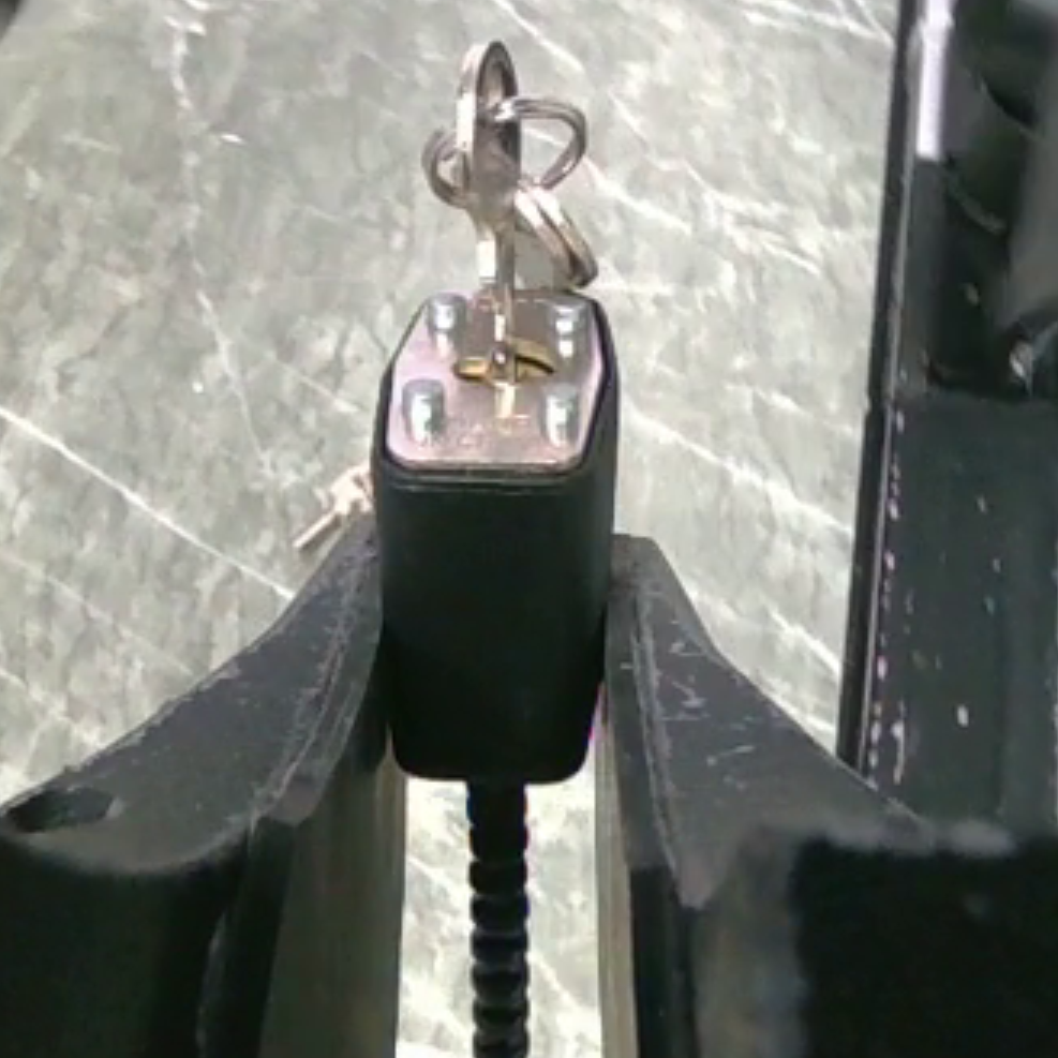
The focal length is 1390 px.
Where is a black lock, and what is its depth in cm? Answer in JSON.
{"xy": [493, 448], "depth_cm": 10.4}
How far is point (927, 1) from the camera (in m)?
0.641
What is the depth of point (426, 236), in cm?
57.1
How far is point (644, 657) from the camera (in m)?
0.102
